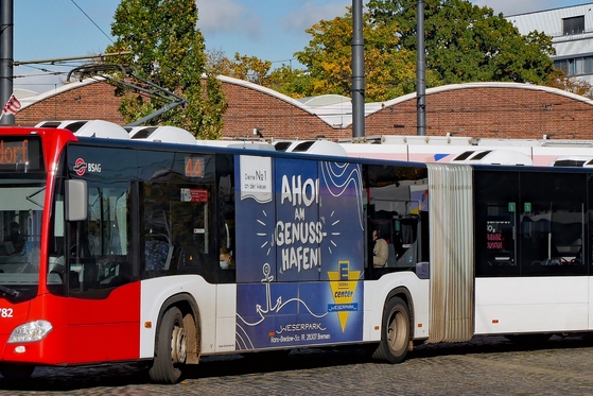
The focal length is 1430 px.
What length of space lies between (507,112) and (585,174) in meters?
47.2

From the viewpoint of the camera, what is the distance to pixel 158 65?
1919 inches

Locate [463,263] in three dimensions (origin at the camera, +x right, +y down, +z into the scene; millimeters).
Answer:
(2375, 938, 20402)

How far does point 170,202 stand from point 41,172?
6.07 ft

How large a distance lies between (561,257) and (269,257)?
5685mm

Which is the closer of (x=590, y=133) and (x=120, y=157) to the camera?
(x=120, y=157)

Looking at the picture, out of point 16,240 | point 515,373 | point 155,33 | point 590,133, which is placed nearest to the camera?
point 16,240

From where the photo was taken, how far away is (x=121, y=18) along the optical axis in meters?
48.6

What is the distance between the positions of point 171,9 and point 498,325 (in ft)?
97.8

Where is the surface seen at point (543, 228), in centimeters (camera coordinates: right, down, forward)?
(366, 46, 2114)

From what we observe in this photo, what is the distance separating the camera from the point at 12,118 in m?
22.7

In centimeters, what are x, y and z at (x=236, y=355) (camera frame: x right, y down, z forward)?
(-88, 227, 2085)

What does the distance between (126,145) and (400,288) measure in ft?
17.7

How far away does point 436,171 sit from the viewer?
20.2 m

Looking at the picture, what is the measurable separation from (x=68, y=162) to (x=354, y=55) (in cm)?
1650

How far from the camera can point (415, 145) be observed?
27990 millimetres

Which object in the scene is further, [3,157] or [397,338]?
[397,338]

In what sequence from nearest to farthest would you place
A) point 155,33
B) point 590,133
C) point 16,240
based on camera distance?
point 16,240
point 155,33
point 590,133

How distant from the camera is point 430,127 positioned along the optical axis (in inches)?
2633

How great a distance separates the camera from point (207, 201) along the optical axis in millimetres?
16672

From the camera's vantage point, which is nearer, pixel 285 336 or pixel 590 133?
pixel 285 336

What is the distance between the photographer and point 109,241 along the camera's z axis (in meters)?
15.2

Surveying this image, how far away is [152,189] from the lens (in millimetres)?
15803
